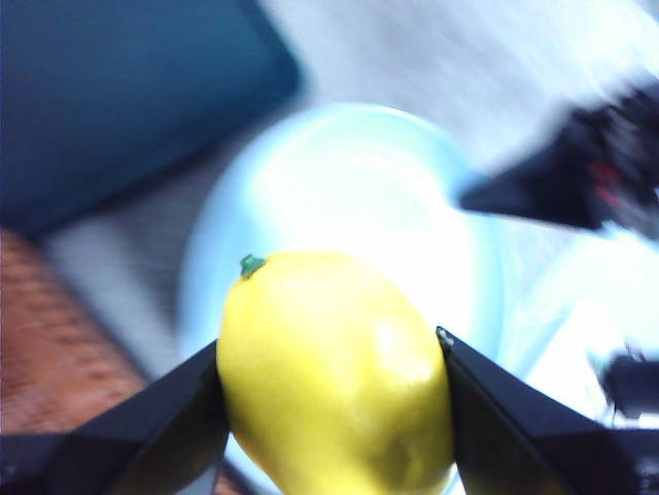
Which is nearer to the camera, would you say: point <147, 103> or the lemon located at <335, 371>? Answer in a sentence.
Point <147, 103> and the lemon located at <335, 371> differ in depth, and the closer of them is the lemon located at <335, 371>.
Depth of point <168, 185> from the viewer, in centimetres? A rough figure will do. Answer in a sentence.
Point <168, 185> is at a depth of 31 cm.
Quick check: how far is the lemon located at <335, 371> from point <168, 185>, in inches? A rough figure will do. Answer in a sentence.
The Euclidean distance from the lemon located at <335, 371> to point <168, 185> measures 10 in.
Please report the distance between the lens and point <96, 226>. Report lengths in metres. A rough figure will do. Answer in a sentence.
Looking through the camera, point <96, 226> is about 0.29 m away.
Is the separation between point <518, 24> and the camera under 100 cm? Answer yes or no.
yes
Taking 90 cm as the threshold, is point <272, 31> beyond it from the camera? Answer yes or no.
no
